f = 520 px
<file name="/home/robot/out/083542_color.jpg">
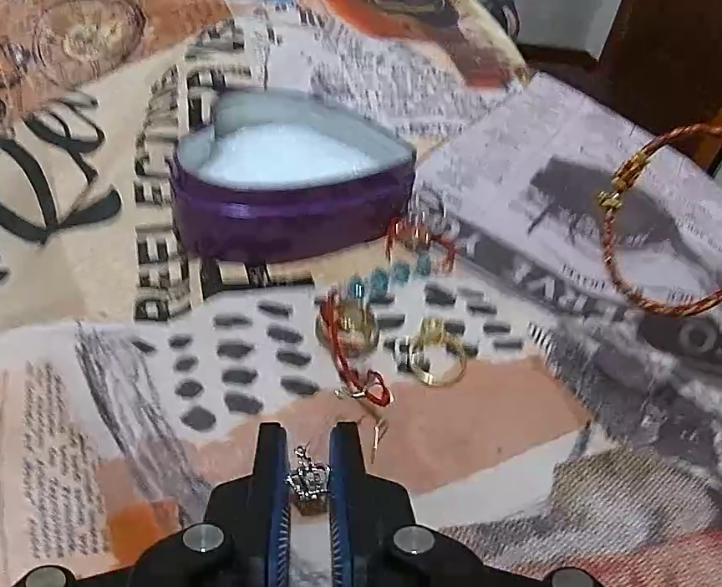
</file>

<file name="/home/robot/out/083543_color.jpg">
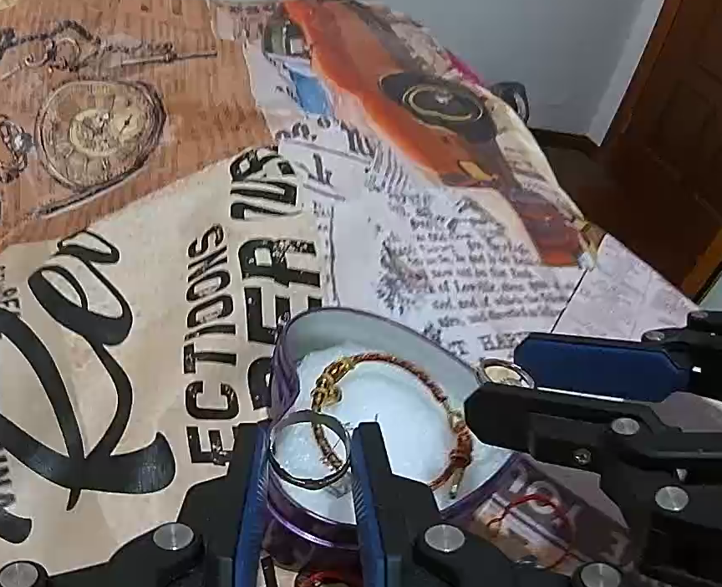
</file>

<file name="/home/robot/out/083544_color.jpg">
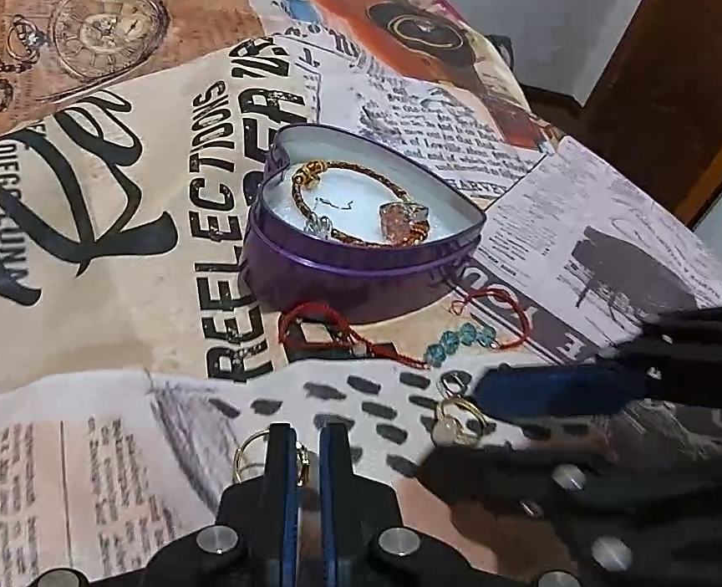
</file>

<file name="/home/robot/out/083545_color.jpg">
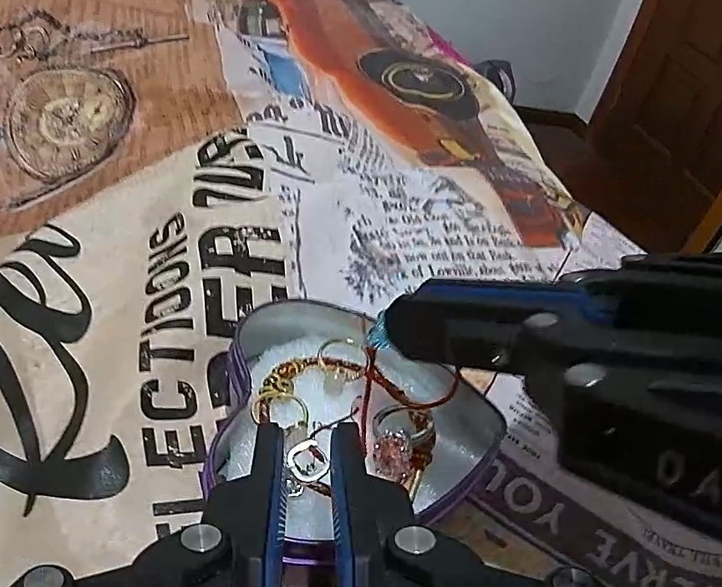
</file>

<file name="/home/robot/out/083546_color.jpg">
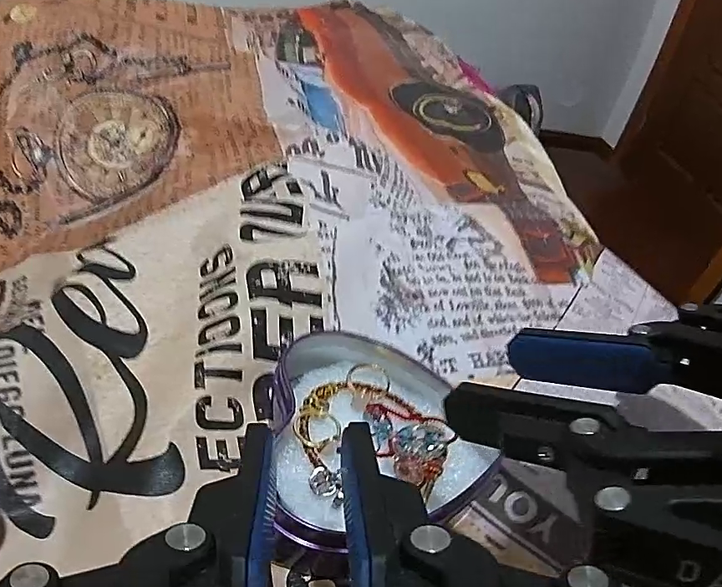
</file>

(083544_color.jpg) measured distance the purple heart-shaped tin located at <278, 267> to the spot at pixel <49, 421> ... 9.2 cm.
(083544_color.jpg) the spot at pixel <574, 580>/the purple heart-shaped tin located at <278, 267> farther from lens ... The purple heart-shaped tin located at <278, 267>.
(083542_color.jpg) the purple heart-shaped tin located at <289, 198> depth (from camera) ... 18.3 cm.
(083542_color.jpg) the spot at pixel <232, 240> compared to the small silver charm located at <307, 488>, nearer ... The small silver charm located at <307, 488>.
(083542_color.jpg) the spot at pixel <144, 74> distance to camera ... 32.4 cm.
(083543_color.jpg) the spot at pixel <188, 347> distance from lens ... 20.6 cm.
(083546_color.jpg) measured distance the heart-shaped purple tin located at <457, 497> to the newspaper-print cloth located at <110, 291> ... 21.4 cm.
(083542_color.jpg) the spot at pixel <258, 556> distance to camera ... 7.4 cm.
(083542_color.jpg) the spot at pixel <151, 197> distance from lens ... 22.8 cm.
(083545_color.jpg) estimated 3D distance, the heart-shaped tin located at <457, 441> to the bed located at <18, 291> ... 20.5 cm.
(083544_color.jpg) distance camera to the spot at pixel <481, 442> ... 16.4 cm.
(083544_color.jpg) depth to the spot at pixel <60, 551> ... 10.4 cm.
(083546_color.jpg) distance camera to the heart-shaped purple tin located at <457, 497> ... 17.8 cm.
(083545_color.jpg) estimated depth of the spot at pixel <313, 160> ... 36.2 cm.
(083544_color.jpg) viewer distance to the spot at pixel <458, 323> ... 21.4 cm.
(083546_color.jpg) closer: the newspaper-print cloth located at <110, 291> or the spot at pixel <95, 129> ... The newspaper-print cloth located at <110, 291>.
